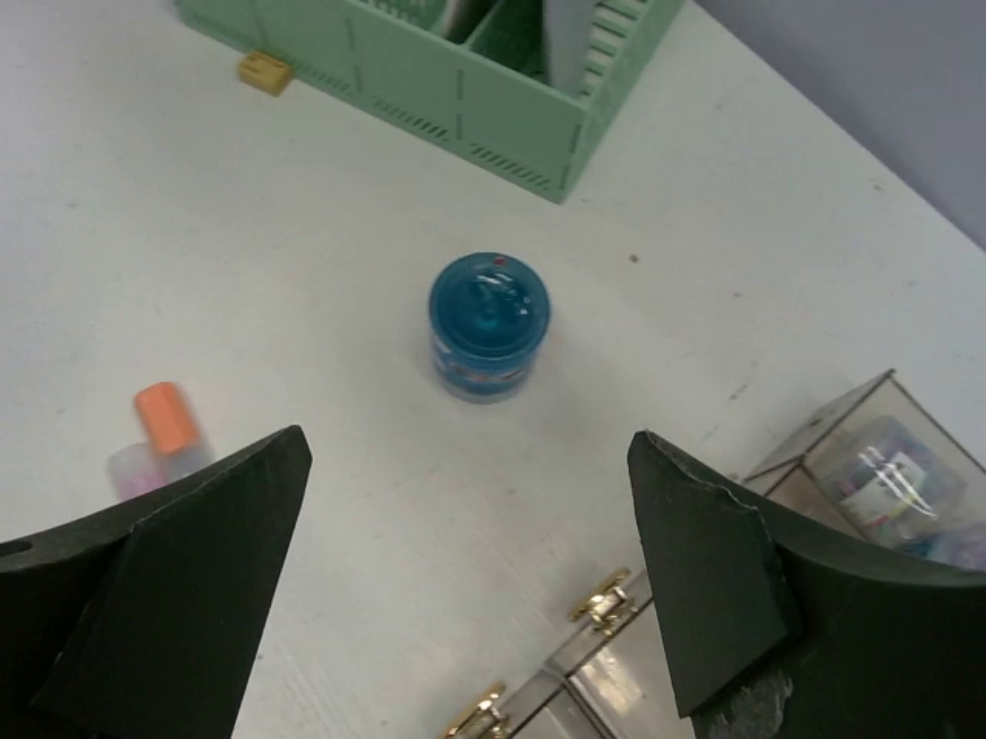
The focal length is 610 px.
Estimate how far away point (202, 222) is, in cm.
39.8
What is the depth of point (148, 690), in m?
0.083
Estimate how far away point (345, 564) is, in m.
0.329
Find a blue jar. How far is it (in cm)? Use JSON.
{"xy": [490, 325], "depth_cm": 31.1}
